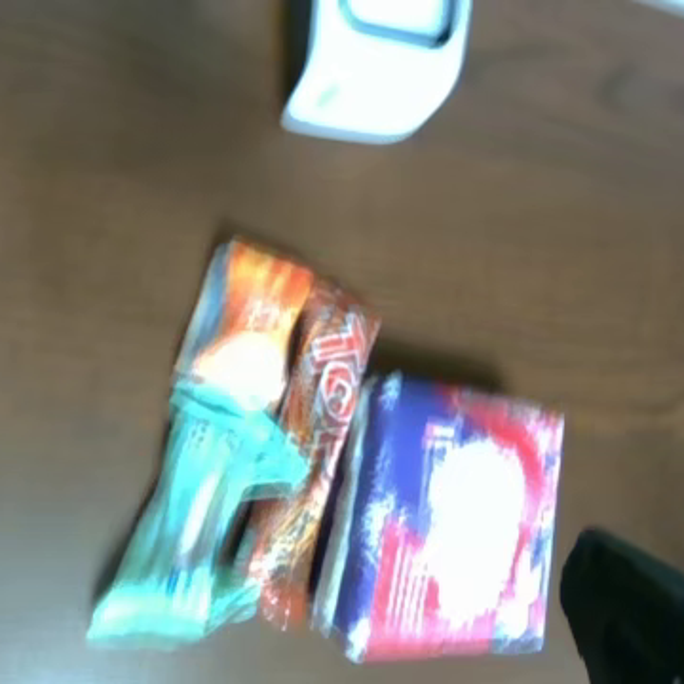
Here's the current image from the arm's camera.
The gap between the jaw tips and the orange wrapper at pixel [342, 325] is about 26.2 centimetres.
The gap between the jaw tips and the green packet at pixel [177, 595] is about 20.9 centimetres.
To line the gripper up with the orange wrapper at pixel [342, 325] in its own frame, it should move 4.5 centimetres to the right and 7.3 centimetres down.
